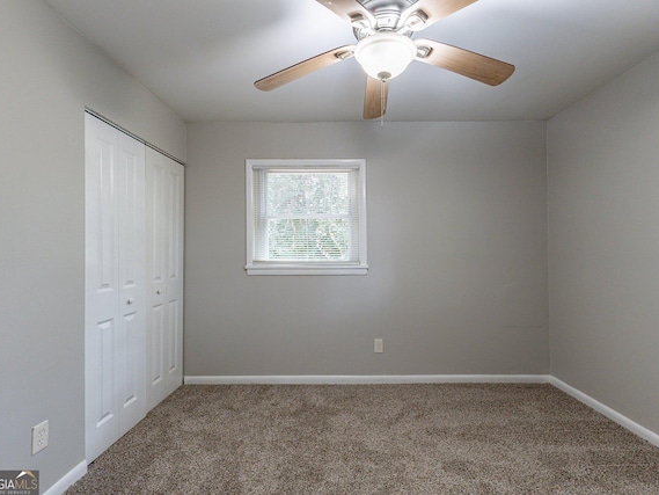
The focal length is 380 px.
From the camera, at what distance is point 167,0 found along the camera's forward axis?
1.75 metres

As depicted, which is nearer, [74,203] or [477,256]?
[74,203]

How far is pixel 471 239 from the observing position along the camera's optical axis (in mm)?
3353

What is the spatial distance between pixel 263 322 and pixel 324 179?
1.42 meters

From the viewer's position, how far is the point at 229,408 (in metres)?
2.81

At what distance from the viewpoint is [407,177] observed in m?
3.38

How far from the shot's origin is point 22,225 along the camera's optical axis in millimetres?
1627

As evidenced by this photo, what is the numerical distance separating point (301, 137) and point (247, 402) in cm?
228

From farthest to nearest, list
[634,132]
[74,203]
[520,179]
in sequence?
1. [520,179]
2. [634,132]
3. [74,203]

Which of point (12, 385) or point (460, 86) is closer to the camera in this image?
point (12, 385)

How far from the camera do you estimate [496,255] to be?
11.0ft

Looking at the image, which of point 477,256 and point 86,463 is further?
point 477,256

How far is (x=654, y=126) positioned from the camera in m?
2.20

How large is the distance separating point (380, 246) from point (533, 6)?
2.03m

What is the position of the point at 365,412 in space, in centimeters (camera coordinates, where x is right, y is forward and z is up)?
(26, 273, -120)

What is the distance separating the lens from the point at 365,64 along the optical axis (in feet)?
5.10

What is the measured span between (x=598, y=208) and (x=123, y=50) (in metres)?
3.27

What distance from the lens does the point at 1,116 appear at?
1.54 m

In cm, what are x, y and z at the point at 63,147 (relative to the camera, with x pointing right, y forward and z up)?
(-131, 187, 49)

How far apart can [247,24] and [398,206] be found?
6.38ft

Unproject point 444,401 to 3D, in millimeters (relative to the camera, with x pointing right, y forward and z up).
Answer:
(893, 2901, -1197)

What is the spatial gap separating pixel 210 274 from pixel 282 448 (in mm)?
1701

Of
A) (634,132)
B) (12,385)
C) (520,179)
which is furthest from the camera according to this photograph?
(520,179)
